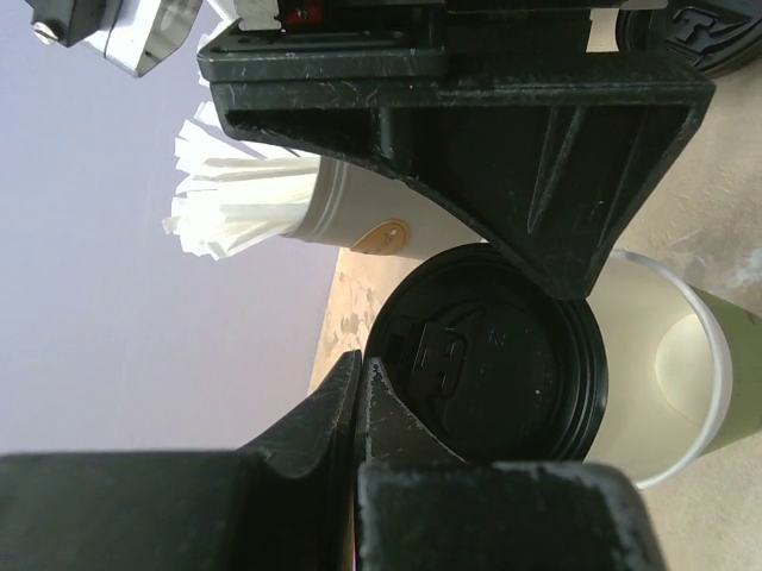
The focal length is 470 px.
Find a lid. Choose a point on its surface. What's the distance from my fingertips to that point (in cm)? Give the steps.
Where the fingertips would meet: pixel (362, 365), depth ~ 14.8 cm
Lid: pixel (495, 362), depth ~ 17.5 cm
Ahead = object depth - fingertip depth = 17.5 - 14.8 = 2.7 cm
Right of the fingertips ~ 4.9 cm
Down from the fingertips ~ 0.3 cm
Distance = sqrt(ahead**2 + right**2 + down**2) = sqrt(2.7**2 + 4.9**2 + 0.3**2) = 5.6 cm
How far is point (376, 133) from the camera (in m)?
0.106
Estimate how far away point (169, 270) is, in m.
0.534
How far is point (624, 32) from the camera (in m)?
0.272
